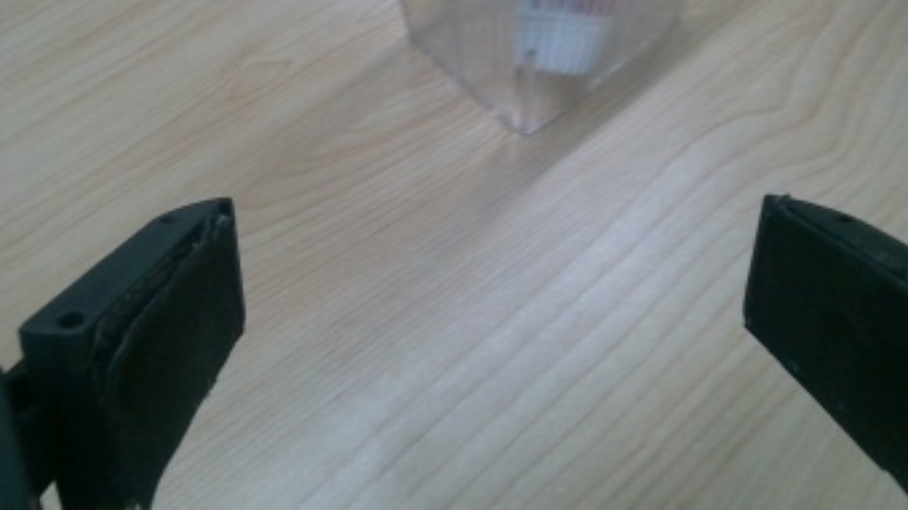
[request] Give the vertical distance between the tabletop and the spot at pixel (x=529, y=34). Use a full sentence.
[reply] The spot at pixel (x=529, y=34) is 5.4 centimetres above the tabletop.
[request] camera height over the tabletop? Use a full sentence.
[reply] The lens's height over the tabletop is 19.9 centimetres.
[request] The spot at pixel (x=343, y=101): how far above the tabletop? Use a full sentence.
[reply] Relative to the tabletop, the height of the spot at pixel (x=343, y=101) is 0.0 centimetres.
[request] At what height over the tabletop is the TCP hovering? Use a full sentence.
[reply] To bring its tips level with the tabletop, the hand must descend 9.6 centimetres.
